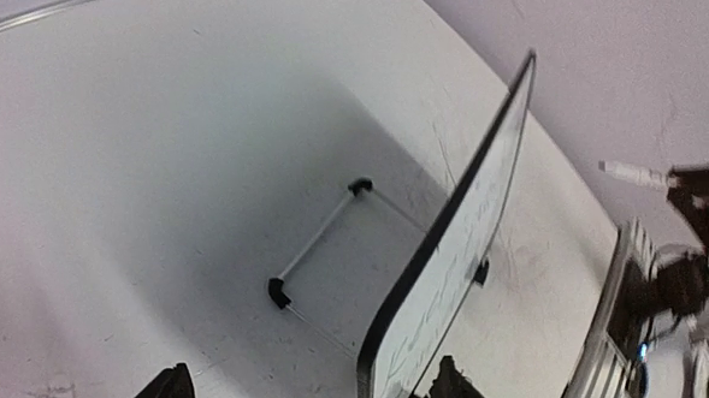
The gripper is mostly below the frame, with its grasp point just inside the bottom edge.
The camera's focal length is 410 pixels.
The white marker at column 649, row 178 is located twenty-seven centimetres from the end effector's fingertips.
